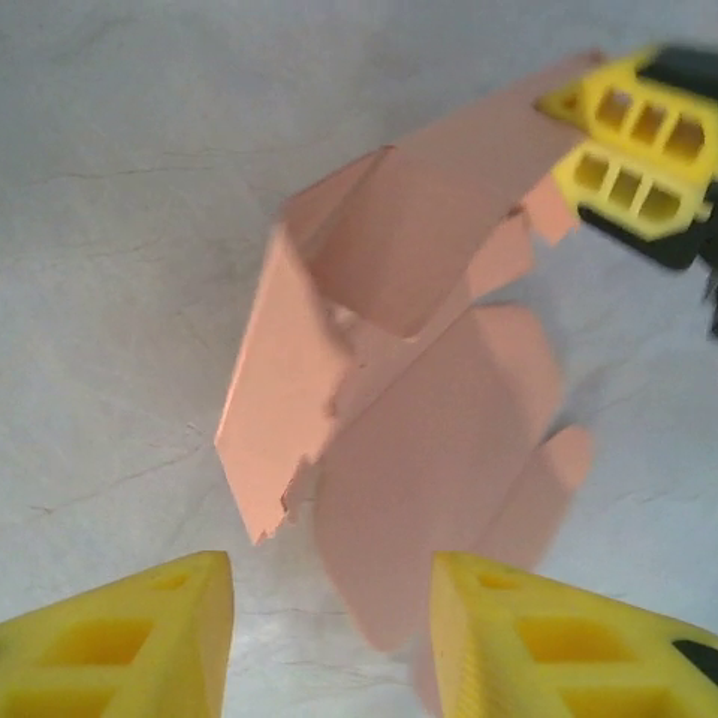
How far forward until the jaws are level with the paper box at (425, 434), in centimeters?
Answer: 19.9 centimetres.
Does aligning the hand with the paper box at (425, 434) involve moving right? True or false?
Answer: True.
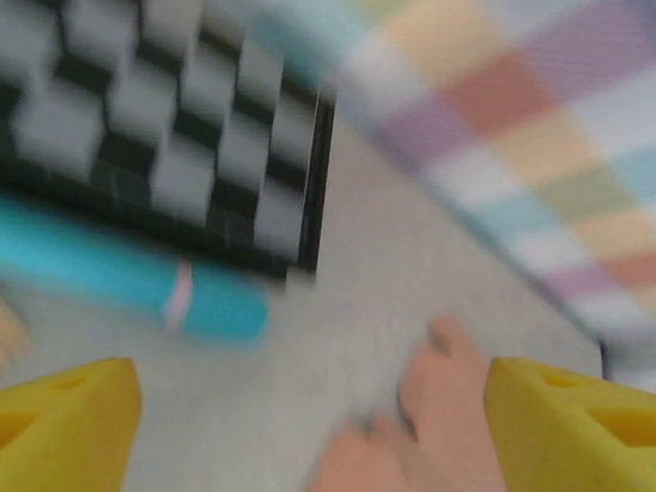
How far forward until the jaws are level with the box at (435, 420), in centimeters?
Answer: 25.4 centimetres.
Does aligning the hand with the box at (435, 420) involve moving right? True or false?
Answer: True.
